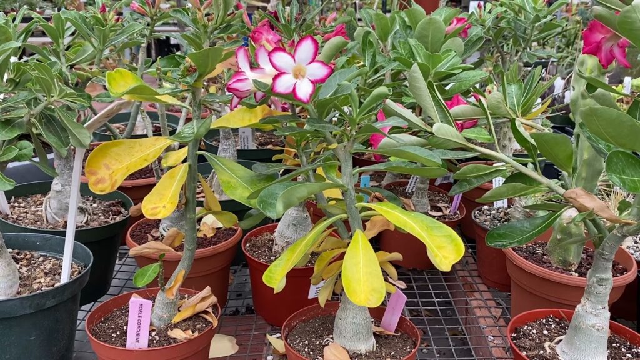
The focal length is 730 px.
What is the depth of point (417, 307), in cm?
115.3
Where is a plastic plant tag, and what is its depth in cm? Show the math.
Position in the image: (139, 323)
Opposite edges: (137, 348), (140, 297)
Size in the image = √((140 − 137)² + (348 − 297)²) = 51 px
Physical size ≈ 6.0 cm
Distance = focal length × physical size / size in the image = 730 × 6.0 / 51 = 85.9 cm
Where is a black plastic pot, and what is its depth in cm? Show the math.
Position in the image: (125, 120)
Opposite edges: (94, 132), (179, 119)
Size in the image = √((179 − 94)² + (132 − 119)²) = 86 px
Physical size ≈ 20.5 cm
Distance = focal length × physical size / size in the image = 730 × 20.5 / 86 = 174.0 cm
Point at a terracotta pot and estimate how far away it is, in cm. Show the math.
Position in the image: (557, 284)
Opposite edges: (512, 287), (635, 277)
Size in the image = √((635 − 512)² + (287 − 277)²) = 123 px
Physical size ≈ 16.8 cm
Distance = focal length × physical size / size in the image = 730 × 16.8 / 123 = 99.7 cm
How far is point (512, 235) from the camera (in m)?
0.807
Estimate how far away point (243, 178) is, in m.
0.808
